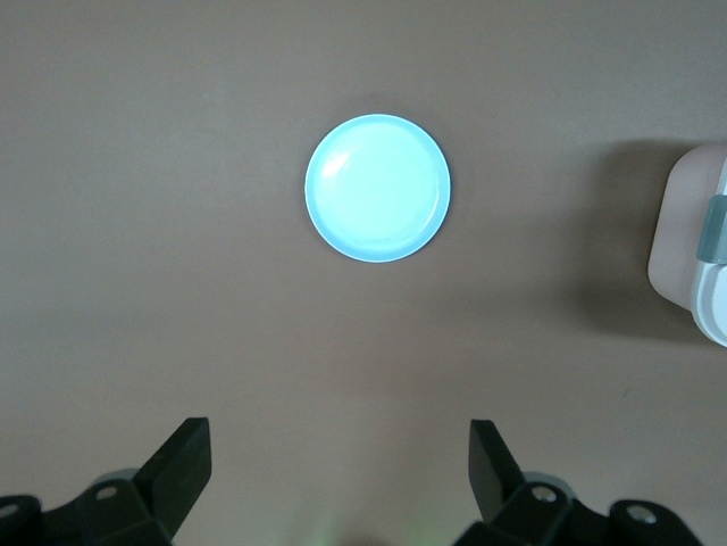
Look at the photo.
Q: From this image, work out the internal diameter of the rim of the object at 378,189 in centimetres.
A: 17.0
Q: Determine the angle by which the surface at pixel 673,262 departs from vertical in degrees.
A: 8
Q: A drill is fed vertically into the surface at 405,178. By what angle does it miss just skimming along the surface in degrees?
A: 87
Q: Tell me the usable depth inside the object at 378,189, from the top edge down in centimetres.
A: 1.1
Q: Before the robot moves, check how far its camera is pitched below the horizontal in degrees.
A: 78
